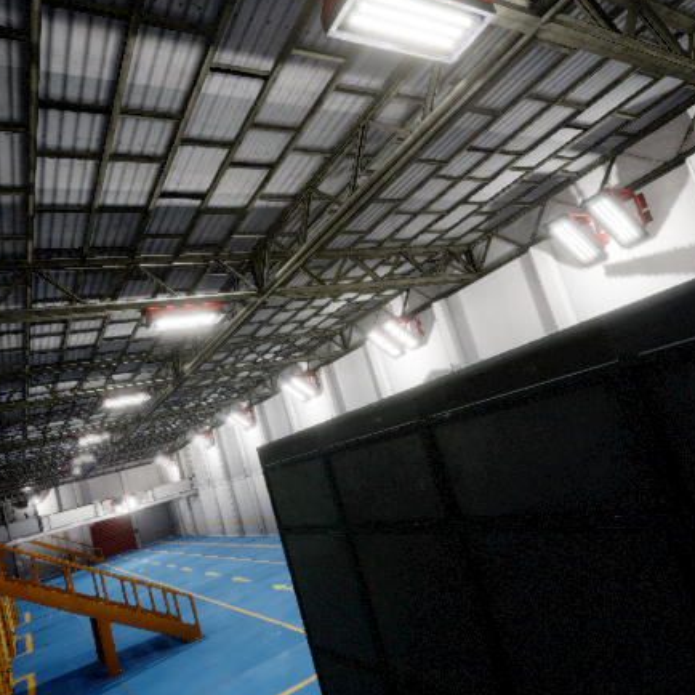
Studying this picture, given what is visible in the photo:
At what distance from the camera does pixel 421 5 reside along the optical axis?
4.86 metres

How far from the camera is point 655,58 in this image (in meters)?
7.58

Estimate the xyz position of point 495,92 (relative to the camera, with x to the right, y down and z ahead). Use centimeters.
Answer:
(244, -426, 925)

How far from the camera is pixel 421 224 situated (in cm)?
1400

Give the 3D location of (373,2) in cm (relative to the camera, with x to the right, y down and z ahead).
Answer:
(20, -291, 464)

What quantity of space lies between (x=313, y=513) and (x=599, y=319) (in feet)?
16.1

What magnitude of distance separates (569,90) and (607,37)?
3.06 m

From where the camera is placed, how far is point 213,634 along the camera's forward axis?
45.6 feet

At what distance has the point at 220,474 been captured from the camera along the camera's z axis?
37329mm

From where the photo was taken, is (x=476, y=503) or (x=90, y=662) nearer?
(x=476, y=503)

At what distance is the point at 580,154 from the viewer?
12758mm

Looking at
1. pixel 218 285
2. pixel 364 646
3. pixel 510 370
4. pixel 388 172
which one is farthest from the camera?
pixel 218 285

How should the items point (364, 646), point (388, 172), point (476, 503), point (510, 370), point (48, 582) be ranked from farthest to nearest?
1. point (48, 582)
2. point (388, 172)
3. point (364, 646)
4. point (476, 503)
5. point (510, 370)

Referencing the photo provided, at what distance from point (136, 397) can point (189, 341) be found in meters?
2.65

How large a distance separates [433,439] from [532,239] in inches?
453

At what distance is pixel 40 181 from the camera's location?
756 centimetres

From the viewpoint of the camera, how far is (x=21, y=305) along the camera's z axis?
36.5 ft

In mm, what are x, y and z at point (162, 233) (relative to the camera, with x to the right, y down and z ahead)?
(-3702, -2239, 10112)

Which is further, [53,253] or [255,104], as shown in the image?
[53,253]

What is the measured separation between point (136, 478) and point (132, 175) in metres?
49.3

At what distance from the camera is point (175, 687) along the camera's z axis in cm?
1071

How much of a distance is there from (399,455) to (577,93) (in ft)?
27.1

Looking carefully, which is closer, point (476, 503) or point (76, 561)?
point (476, 503)
